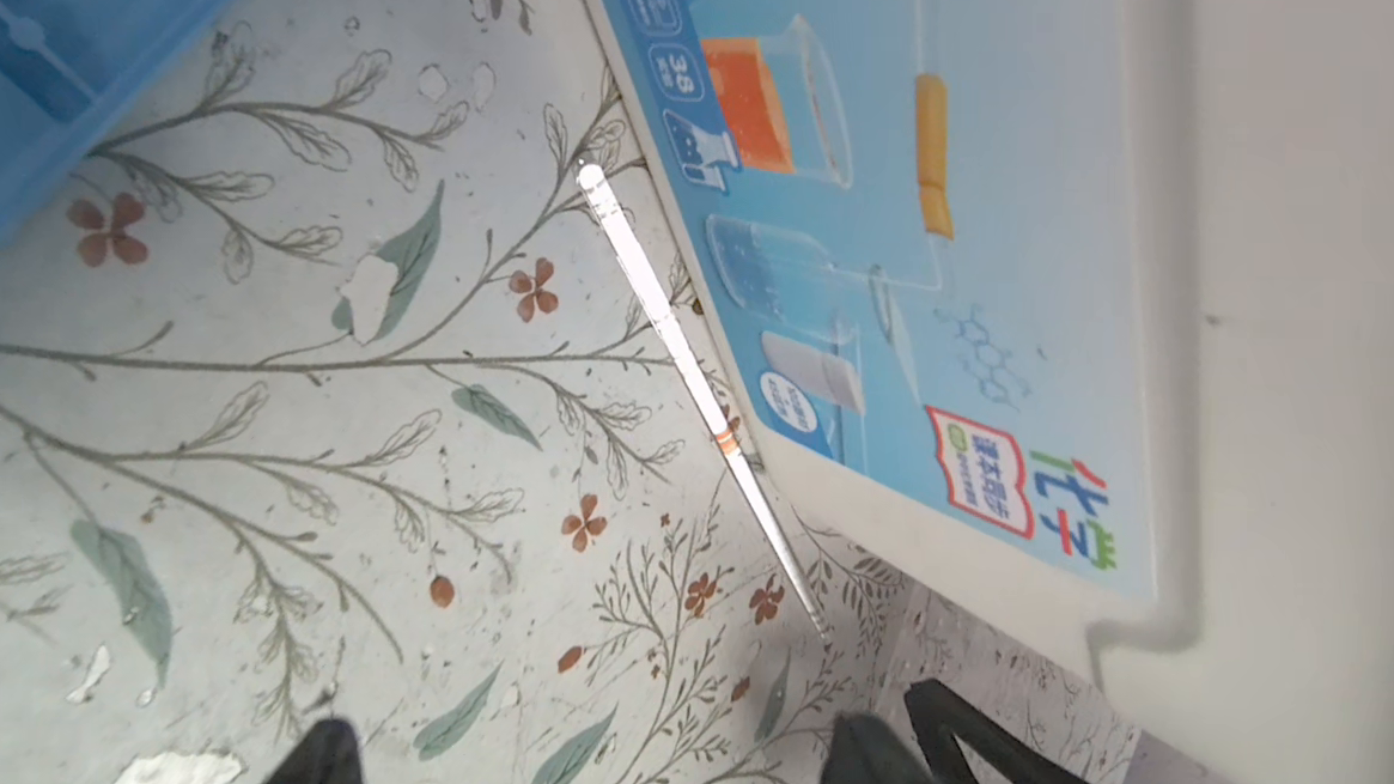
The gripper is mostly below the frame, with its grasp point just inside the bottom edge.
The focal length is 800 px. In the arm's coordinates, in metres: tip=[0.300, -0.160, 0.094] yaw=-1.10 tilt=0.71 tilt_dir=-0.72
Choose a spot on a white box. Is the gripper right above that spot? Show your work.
White box: at (1388, 216)
Spot straight below the gripper: (312, 487)
Offset right in the picture ≈ 0.059 m
Offset up in the picture ≈ 0.060 m
Picture right, in the arm's axes = (cos(yaw), sin(yaw)) = (cos(-1.10), sin(-1.10)) = (0.454, -0.891)
Picture up, in the arm's axes = (-sin(yaw), cos(yaw)) = (0.891, 0.454)
Move = offset right × picture right + offset up × picture up = 0.059 × (0.454, -0.891) + 0.060 × (0.891, 0.454) = (0.080, -0.025) m
New position = tip + move = (0.300, -0.160) + (0.080, -0.025) = (0.380, -0.185) m
Length of the move = √(0.080² + (-0.025)²) = 0.084 m
Lined up (within 0.02 m)? 0.084 ≥ 0.02, so no
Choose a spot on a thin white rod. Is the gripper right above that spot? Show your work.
Thin white rod: at (669, 328)
Spot straight below the gripper: (312, 487)
Offset right in the picture ≈ 0.098 m
Offset up in the picture ≈ 0.015 m
Picture right, in the arm's axes = (cos(yaw), sin(yaw)) = (cos(-1.10), sin(-1.10)) = (0.454, -0.891)
Picture up, in the arm's axes = (-sin(yaw), cos(yaw)) = (0.891, 0.454)
Move = offset right × picture right + offset up × picture up = 0.098 × (0.454, -0.891) + 0.015 × (0.891, 0.454) = (0.058, -0.081) m
New position = tip + move = (0.300, -0.160) + (0.058, -0.081) = (0.358, -0.241) m
Length of the move = √(0.058² + (-0.081)²) = 0.100 m
Lined up (within 0.02 m)? 0.100 ≥ 0.02, so no
